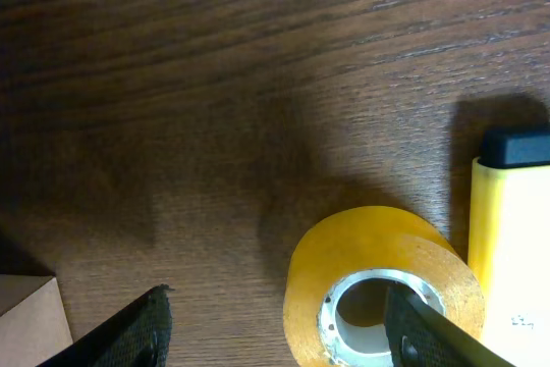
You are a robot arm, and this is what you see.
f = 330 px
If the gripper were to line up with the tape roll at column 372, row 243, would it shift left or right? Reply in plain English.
Easy: right.
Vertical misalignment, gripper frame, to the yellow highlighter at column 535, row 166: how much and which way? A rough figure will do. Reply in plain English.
42 mm up in the wrist view.
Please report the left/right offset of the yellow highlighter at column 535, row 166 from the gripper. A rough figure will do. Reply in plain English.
Roughly 62 mm to the right.
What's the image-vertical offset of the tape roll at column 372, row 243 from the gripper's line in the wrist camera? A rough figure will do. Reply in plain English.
21 mm up in the wrist view.
